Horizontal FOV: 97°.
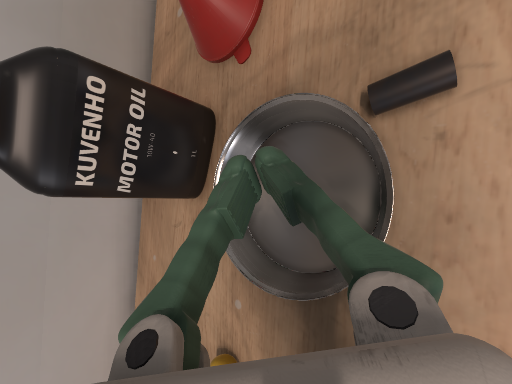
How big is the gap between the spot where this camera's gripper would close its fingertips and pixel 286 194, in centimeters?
4.3

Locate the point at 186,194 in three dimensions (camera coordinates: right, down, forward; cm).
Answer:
(-8.4, 0.3, 27.3)

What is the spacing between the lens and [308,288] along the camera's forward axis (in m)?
0.162

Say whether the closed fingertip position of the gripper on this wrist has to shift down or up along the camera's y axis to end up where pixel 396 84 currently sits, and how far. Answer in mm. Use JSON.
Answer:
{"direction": "up", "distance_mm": 55}

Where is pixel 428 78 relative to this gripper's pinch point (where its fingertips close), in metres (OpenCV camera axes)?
(0.100, -0.054, -0.002)

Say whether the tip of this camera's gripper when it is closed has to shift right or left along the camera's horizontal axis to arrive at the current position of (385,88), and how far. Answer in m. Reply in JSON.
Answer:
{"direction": "right", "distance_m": 0.082}

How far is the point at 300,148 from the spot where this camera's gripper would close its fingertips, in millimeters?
73

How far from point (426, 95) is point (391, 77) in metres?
0.024

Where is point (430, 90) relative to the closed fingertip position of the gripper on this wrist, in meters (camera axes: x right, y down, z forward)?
(0.104, -0.049, 0.002)

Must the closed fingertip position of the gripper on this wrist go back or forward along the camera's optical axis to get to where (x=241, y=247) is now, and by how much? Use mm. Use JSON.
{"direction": "forward", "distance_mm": 74}

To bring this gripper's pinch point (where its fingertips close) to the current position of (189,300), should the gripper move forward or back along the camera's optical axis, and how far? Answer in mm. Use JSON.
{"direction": "back", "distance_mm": 56}

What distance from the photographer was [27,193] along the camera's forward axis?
0.963 ft

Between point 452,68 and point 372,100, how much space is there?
1.62 inches

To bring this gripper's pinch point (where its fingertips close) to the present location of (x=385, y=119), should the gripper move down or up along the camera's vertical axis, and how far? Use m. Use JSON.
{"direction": "up", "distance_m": 0.040}

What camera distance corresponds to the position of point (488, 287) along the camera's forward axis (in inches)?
5.07

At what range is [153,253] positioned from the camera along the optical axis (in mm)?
369

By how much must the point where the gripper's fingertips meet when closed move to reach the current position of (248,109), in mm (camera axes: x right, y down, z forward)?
(-9, -77, 112)

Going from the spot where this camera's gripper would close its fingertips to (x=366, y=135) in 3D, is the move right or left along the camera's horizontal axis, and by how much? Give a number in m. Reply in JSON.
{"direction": "right", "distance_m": 0.066}

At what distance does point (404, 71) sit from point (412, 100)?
19 millimetres

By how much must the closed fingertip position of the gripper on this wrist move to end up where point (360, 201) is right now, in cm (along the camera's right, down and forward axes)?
(7.3, 1.9, 2.7)
